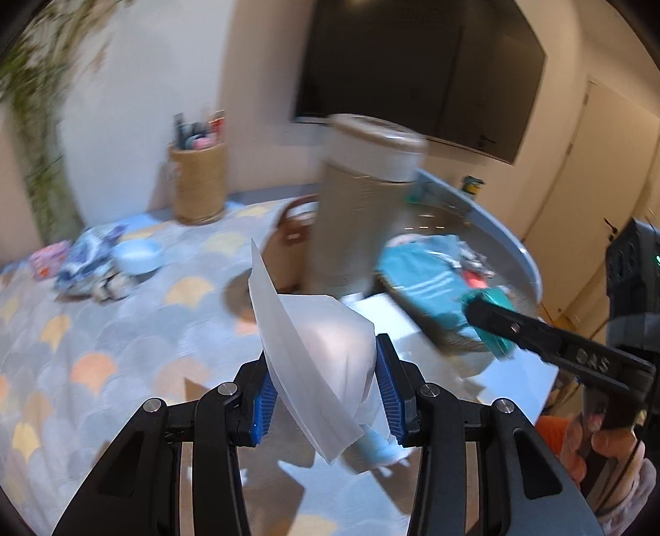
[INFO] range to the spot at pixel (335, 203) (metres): 0.178
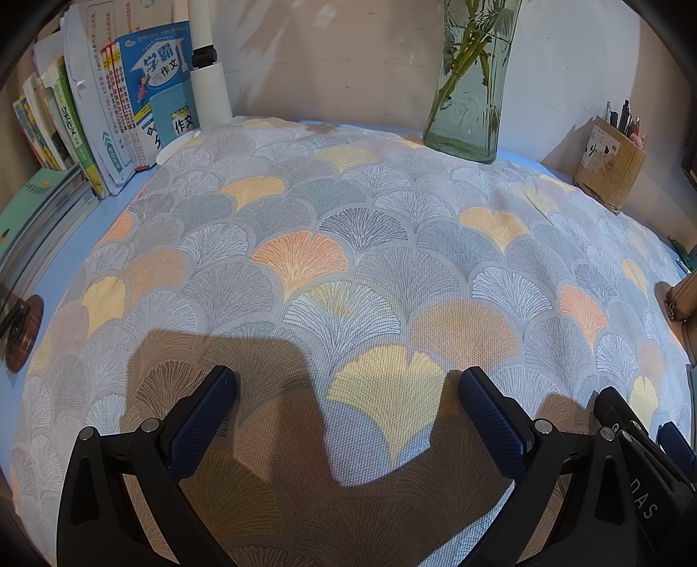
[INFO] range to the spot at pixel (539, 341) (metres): 0.119
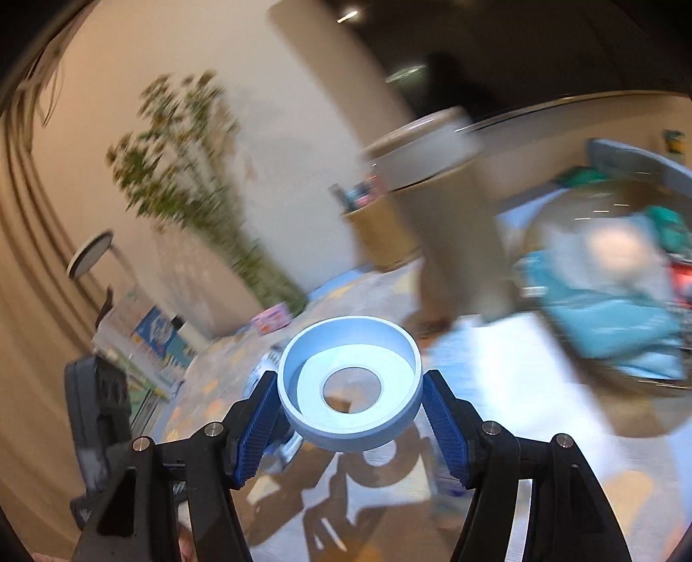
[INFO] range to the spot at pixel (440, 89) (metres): 0.252
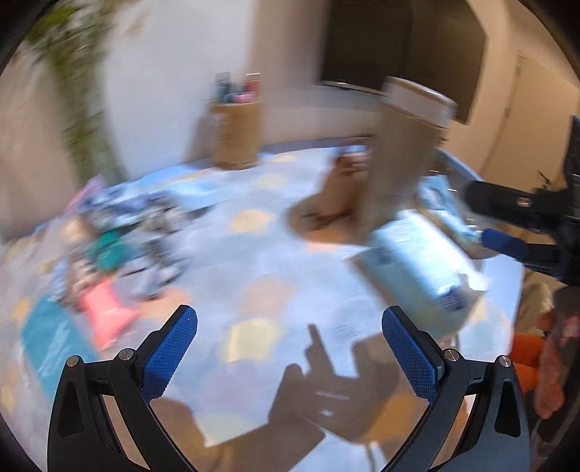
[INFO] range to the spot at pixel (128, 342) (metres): 0.155
